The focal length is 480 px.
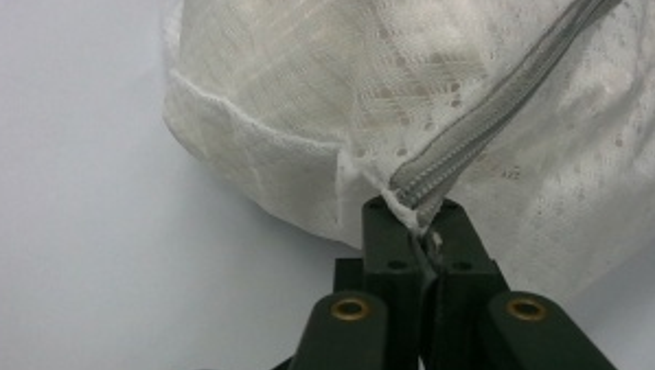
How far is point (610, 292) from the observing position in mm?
178

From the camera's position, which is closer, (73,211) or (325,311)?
(325,311)

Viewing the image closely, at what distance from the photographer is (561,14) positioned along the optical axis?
100 millimetres

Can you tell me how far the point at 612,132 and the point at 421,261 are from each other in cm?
8.6

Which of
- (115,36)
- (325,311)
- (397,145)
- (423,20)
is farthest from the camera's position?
(115,36)

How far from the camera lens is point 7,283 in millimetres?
197

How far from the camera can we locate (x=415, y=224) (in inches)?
3.66

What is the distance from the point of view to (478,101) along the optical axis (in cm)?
9.4

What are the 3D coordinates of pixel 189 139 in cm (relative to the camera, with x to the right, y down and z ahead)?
(-4.8, -1.6, 17.4)

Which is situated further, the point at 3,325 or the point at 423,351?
the point at 3,325

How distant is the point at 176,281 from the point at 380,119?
0.127 metres

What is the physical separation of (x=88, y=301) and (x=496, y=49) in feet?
0.571

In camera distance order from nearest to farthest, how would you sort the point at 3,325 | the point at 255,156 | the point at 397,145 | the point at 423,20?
the point at 397,145 → the point at 423,20 → the point at 255,156 → the point at 3,325

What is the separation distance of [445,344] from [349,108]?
6.0cm

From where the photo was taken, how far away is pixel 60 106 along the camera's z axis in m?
0.261

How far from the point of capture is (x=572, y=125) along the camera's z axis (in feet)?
0.418

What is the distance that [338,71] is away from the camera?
0.130 m

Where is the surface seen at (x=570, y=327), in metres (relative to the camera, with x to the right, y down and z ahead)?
(0.034, 0.020, 0.063)

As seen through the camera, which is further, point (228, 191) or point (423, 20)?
point (228, 191)

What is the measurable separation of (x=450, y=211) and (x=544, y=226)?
0.122 feet

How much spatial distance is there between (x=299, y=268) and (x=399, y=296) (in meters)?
0.120

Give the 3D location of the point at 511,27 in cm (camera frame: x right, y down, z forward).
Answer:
(4.0, -3.4, 10.1)

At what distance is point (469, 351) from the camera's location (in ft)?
0.248
